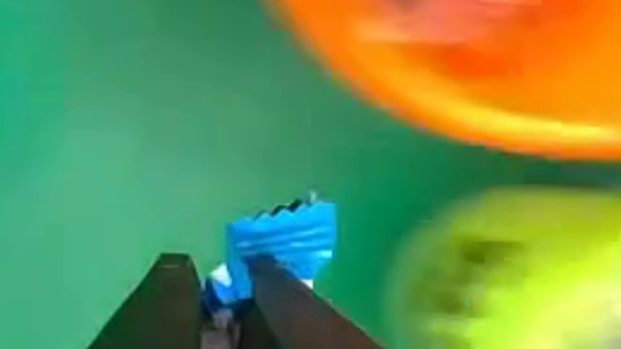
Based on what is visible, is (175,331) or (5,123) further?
(5,123)

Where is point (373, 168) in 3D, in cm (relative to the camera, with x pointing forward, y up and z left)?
(34.9, 0.3, -2.6)

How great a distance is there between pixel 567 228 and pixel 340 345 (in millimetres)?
259

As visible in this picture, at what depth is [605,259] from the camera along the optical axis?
0.29 metres

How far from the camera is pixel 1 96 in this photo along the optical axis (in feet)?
0.94

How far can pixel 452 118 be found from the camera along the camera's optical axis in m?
0.20

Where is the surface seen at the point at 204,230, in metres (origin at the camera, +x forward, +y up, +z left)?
(0.329, -0.024, 0.046)

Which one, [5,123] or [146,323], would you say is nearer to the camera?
[146,323]

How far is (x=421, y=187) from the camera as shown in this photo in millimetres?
360

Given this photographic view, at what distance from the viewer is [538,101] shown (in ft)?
0.72

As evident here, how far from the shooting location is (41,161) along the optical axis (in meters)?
0.30

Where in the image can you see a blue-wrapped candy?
(280, 237)

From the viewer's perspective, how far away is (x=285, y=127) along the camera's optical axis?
33.1cm

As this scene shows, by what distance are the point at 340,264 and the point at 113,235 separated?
0.337 feet

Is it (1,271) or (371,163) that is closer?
(1,271)

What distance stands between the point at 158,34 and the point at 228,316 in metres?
0.23

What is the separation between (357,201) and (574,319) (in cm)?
9.9

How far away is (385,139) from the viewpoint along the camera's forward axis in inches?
13.69
